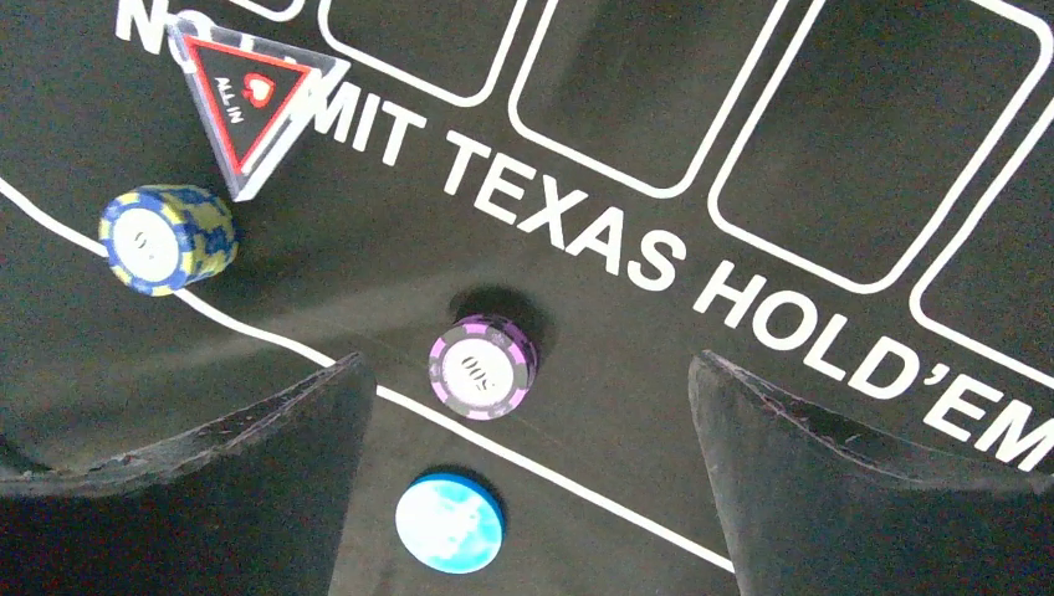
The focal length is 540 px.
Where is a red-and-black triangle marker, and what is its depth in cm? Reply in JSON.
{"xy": [250, 81], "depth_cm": 19.9}
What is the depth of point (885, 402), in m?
0.20
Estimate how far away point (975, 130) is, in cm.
16.8
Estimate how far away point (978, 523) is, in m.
0.05
